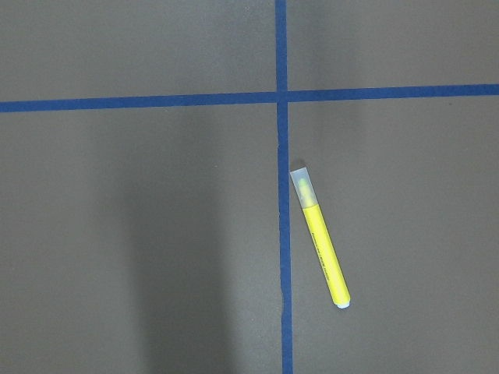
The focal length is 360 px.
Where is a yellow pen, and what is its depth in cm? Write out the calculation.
Location: (316, 224)
Endpoints: (298, 169), (344, 307)
Apparent size = √((344 - 298)² + (307 - 169)²) = 145 px
Real size ≈ 13.6 cm
Distance = focal length × real size / apparent size = 360 × 13.6 / 145 = 33.8 cm
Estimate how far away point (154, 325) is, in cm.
35.4
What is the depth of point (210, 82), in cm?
33.7
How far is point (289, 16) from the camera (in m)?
0.331
